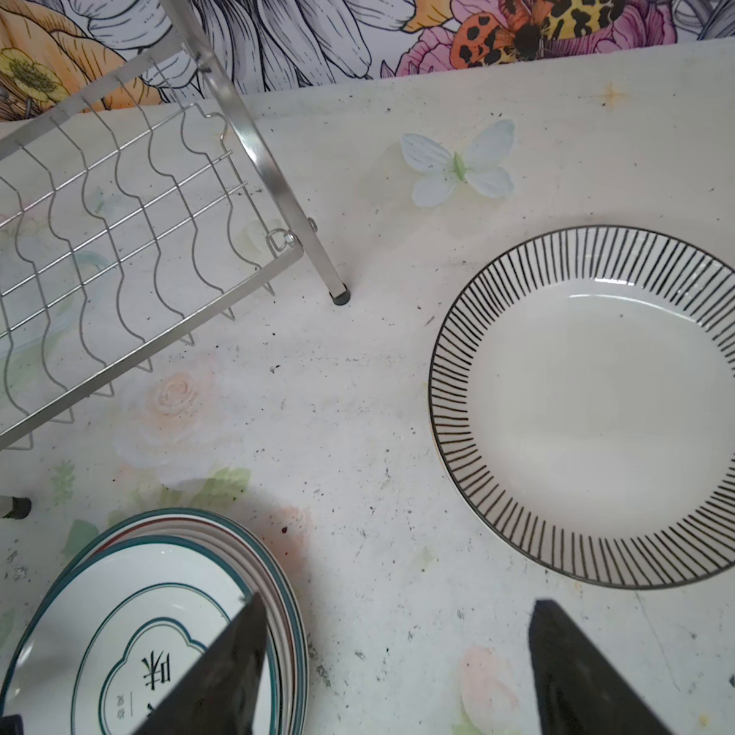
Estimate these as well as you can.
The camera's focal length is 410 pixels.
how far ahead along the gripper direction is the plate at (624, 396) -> 6.7 in
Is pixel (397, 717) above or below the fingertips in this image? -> below
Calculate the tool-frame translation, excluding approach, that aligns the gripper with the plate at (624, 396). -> right 5.8 in, down 1.4 in
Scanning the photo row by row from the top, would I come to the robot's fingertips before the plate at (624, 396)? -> no
